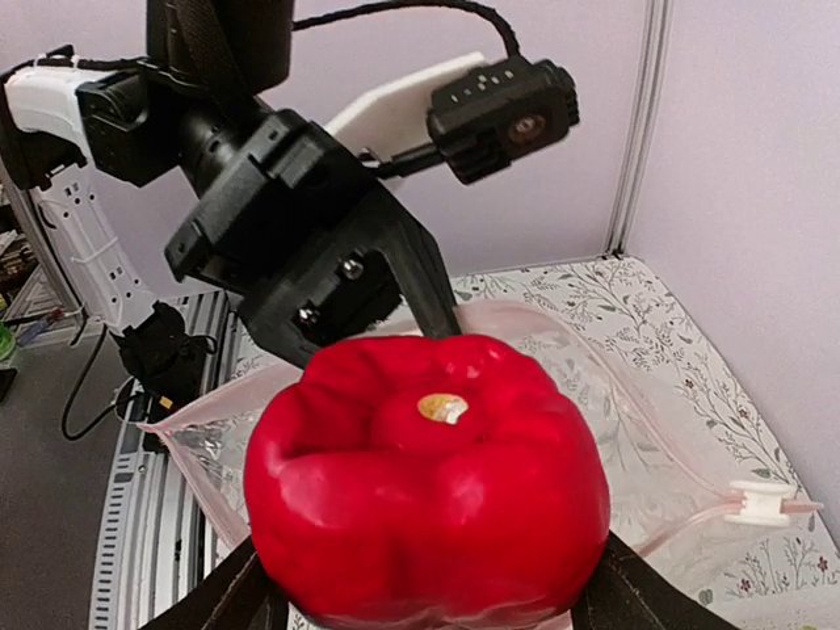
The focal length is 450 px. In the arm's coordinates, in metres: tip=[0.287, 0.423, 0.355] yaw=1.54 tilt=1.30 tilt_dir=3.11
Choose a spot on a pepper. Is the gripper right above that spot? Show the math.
Pepper: pixel (427, 479)
Spot straight below the gripper: (428, 541)
Error right in the image ≈ 0.000 m
Error up in the image ≈ -0.002 m
Image right, in the arm's axes = (cos(yaw), sin(yaw)) = (cos(1.54), sin(1.54)) = (0.031, 1.000)
Image up, in the arm's axes = (-sin(yaw), cos(yaw)) = (-1.000, 0.031)
Move = error right × image right + error up × image up = 0.000 × (0.031, 1.000) + (-0.002) × (-1.000, 0.031) = (0.002, 0.000) m
Goal = tip + move = (0.287, 0.423) + (0.002, 0.000) = (0.289, 0.423) m
Distance to move = √(0.002² + 0.000²) = 0.002 m
Lined up (within 0.02 m)? 0.002 < 0.02, so yes
